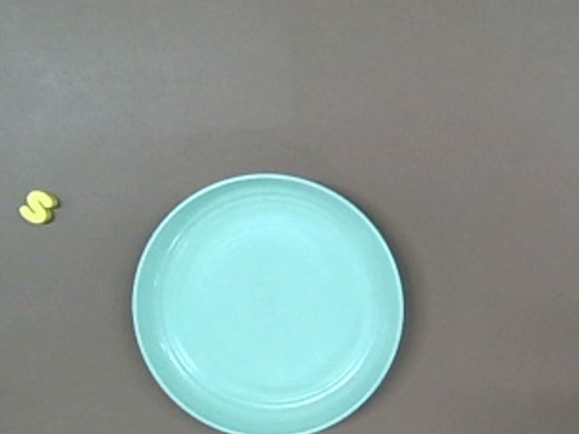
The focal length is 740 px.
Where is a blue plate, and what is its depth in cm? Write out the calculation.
Position in the image: (267, 284)
Endpoints: (134, 307), (402, 307)
Apparent size = 402 − 134 = 268 px
Real size ≈ 19.7 cm
Depth = focal length × real size / apparent size = 740 × 19.7 / 268 = 54.4 cm
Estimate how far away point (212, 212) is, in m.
0.544
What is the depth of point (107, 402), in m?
0.574
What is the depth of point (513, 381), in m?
0.579
